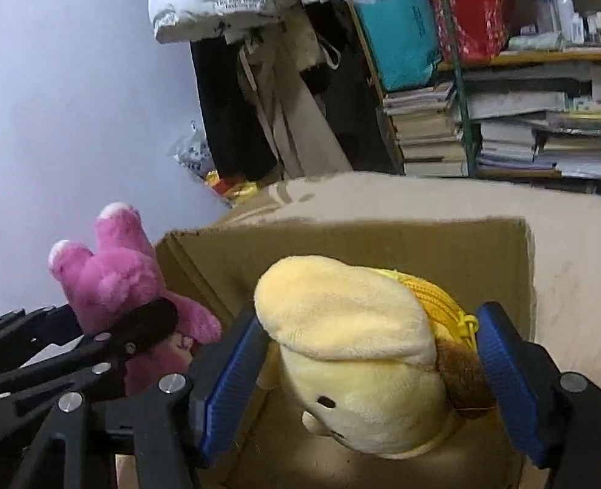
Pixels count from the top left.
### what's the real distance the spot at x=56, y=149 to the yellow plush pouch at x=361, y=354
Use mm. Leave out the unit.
1190

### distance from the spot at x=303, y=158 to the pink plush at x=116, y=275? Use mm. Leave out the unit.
1029

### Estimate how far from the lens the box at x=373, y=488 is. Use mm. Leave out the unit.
183

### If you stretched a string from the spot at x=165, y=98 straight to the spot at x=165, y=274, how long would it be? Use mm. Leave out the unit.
1054

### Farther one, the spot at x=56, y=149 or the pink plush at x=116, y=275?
spot at x=56, y=149

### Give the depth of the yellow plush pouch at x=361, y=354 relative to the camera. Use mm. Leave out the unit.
90

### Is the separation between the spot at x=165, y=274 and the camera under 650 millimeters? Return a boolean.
true

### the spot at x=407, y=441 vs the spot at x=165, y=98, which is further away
spot at x=165, y=98

